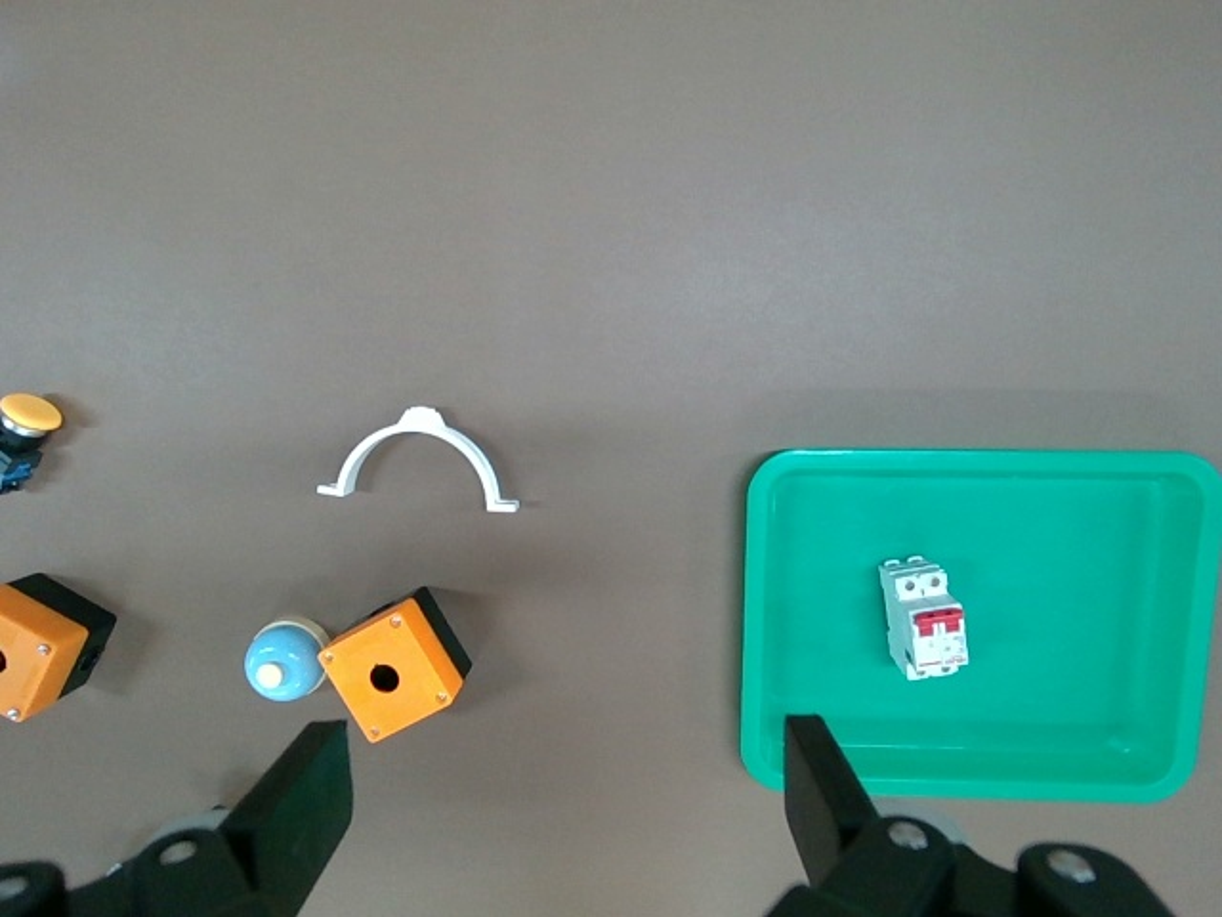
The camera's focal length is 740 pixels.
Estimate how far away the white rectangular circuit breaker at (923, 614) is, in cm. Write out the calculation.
Actual size ≈ 8.6 cm
Endpoints: (916, 556), (932, 675)
Apparent size = √((932 − 916)² + (675 − 556)²) = 120 px
Distance from the camera = focal length × actual size ÷ apparent size = 740 × 8.6 ÷ 120 = 53.0 cm
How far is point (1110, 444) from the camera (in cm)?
53.4
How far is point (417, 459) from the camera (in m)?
0.567
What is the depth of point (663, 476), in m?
0.557
